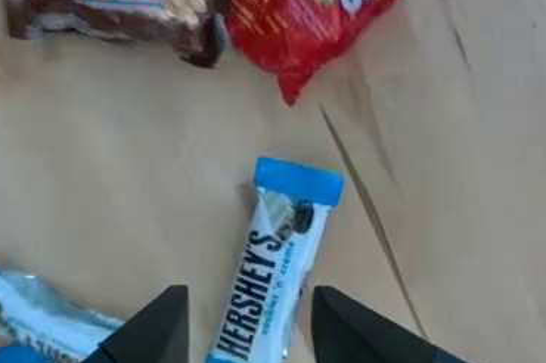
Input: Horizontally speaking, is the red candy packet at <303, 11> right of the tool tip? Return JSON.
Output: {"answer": true}
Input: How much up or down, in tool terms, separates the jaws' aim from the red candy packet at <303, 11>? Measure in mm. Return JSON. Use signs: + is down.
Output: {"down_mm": -70}
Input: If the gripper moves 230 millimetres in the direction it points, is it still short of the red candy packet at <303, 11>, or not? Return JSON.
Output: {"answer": false}
